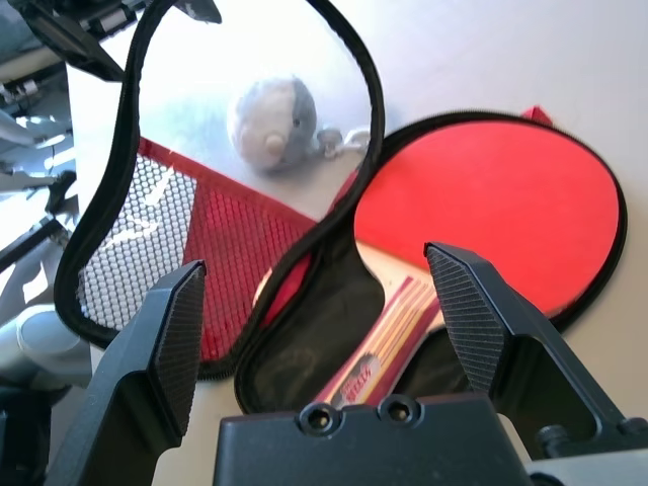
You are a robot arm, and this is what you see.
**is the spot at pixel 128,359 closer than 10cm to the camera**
yes

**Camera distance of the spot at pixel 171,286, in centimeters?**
10.2cm

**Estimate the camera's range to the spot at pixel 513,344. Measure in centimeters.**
7.9cm

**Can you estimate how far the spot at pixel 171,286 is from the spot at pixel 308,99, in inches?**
8.1in

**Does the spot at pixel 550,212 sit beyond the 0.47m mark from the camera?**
no

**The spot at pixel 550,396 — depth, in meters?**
0.074m

